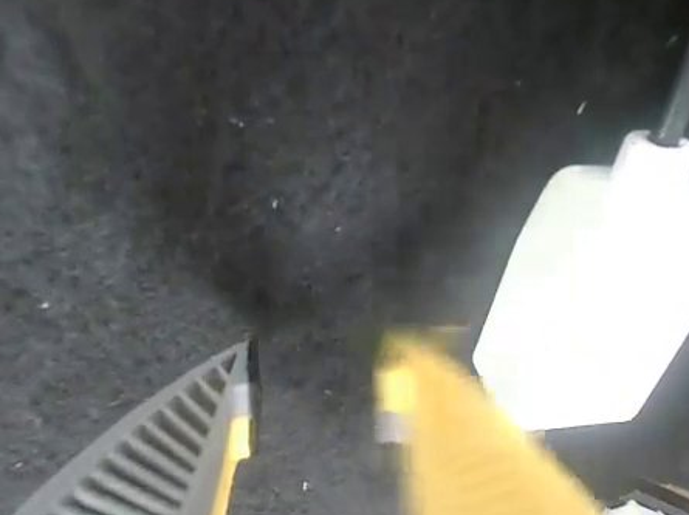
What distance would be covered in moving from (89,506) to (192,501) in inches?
0.51

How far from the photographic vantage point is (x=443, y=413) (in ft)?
0.361

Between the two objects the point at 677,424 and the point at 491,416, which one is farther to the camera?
the point at 677,424

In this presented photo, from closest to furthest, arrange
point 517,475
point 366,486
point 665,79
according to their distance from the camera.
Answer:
point 517,475 → point 665,79 → point 366,486

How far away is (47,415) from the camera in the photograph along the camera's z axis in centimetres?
13.6

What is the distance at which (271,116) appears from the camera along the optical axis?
108 millimetres

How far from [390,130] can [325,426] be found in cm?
7.1

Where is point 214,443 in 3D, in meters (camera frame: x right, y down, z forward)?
(-0.019, 0.027, 0.103)

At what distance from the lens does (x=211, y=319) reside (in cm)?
12.9

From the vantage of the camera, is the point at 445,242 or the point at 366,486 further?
the point at 366,486

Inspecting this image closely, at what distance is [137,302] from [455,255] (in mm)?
58

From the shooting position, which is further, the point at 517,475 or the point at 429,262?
the point at 429,262

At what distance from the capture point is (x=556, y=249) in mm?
124

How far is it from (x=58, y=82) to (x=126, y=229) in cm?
2.6

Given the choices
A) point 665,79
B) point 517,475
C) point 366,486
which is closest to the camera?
point 517,475

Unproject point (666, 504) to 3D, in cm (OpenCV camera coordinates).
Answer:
(9.9, 7.6, 21.8)

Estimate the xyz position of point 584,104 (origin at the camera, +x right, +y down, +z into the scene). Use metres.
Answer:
(0.039, -0.025, 0.117)

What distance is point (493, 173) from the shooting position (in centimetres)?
12.2

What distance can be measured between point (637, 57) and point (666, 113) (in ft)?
0.034

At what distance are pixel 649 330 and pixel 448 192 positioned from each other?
43 mm

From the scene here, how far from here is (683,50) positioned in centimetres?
11.3

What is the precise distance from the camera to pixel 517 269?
13.3 cm

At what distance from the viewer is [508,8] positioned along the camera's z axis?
0.105m
